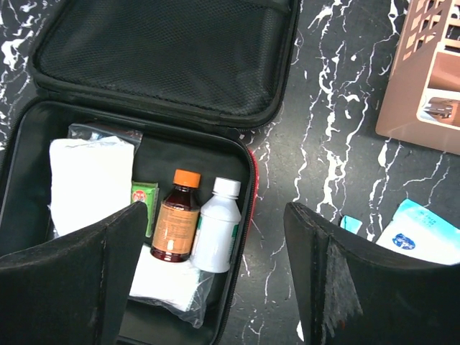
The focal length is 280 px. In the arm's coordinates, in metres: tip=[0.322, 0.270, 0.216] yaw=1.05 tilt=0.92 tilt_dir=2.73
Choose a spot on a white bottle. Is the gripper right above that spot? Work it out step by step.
White bottle: at (221, 215)
Going straight down, the gripper lands at: (240, 194)
Error right in the image ~ -0.018 m
Error up in the image ~ -0.022 m
Image right, in the arm's axes = (cos(yaw), sin(yaw)) = (cos(1.05), sin(1.05)) = (0.498, 0.867)
Image up, in the arm's axes = (-sin(yaw), cos(yaw)) = (-0.867, 0.498)
Move = error right * image right + error up * image up = -0.018 * (0.498, 0.867) + (-0.022) * (-0.867, 0.498) = (0.010, -0.027) m
Goal = tip + move = (0.322, 0.270) + (0.010, -0.027) = (0.332, 0.243) m
Length of the move = sqrt(0.010**2 + (-0.027)**2) = 0.029 m
Lined up (within 0.02 m)? 0.029 >= 0.02, so no
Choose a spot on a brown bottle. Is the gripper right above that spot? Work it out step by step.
Brown bottle: at (180, 210)
Going straight down, the gripper lands at: (240, 194)
Error right in the image ~ -0.063 m
Error up in the image ~ -0.017 m
Image right, in the arm's axes = (cos(yaw), sin(yaw)) = (cos(1.05), sin(1.05)) = (0.498, 0.867)
Image up, in the arm's axes = (-sin(yaw), cos(yaw)) = (-0.867, 0.498)
Move = error right * image right + error up * image up = -0.063 * (0.498, 0.867) + (-0.017) * (-0.867, 0.498) = (-0.017, -0.063) m
Goal = tip + move = (0.322, 0.270) + (-0.017, -0.063) = (0.305, 0.207) m
Length of the move = sqrt((-0.017)**2 + (-0.063)**2) = 0.065 m
Lined up (within 0.02 m)? 0.065 >= 0.02, so no
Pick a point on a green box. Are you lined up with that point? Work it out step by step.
Green box: at (142, 192)
Going straight down, the gripper lands at: (240, 194)
Error right in the image ~ -0.112 m
Error up in the image ~ 0.003 m
Image right, in the arm's axes = (cos(yaw), sin(yaw)) = (cos(1.05), sin(1.05)) = (0.498, 0.867)
Image up, in the arm's axes = (-sin(yaw), cos(yaw)) = (-0.867, 0.498)
Move = error right * image right + error up * image up = -0.112 * (0.498, 0.867) + 0.003 * (-0.867, 0.498) = (-0.058, -0.096) m
Goal = tip + move = (0.322, 0.270) + (-0.058, -0.096) = (0.264, 0.174) m
Length of the move = sqrt((-0.058)**2 + (-0.096)**2) = 0.112 m
Lined up (within 0.02 m)? 0.112 >= 0.02, so no
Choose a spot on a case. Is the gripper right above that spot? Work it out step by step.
Case: at (190, 73)
Going straight down, the gripper lands at: (240, 194)
Error right in the image ~ -0.043 m
Error up in the image ~ 0.118 m
Image right, in the arm's axes = (cos(yaw), sin(yaw)) = (cos(1.05), sin(1.05)) = (0.498, 0.867)
Image up, in the arm's axes = (-sin(yaw), cos(yaw)) = (-0.867, 0.498)
Move = error right * image right + error up * image up = -0.043 * (0.498, 0.867) + 0.118 * (-0.867, 0.498) = (-0.124, 0.021) m
Goal = tip + move = (0.322, 0.270) + (-0.124, 0.021) = (0.198, 0.291) m
Length of the move = sqrt((-0.124)**2 + 0.021**2) = 0.126 m
Lined up (within 0.02 m)? 0.126 >= 0.02, so no
